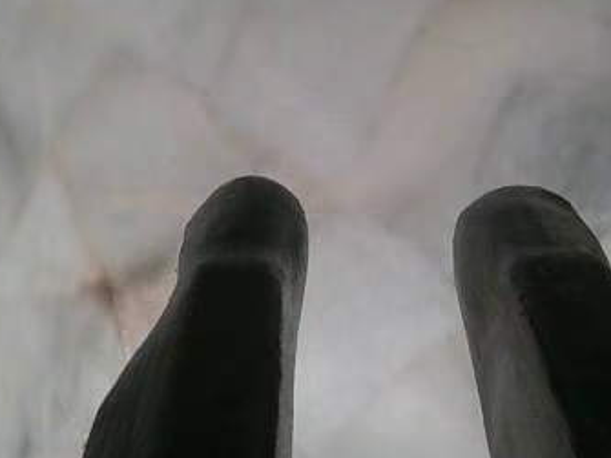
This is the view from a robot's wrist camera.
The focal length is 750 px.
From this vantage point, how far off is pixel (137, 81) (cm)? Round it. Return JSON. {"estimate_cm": 68}
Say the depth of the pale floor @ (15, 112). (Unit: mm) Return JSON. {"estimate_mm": 718}
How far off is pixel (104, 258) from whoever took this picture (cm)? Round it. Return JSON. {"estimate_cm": 72}
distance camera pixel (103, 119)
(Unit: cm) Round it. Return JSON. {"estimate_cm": 69}
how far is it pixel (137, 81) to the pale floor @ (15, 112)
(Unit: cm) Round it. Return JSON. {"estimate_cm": 14}
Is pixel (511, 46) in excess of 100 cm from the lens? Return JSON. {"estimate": false}
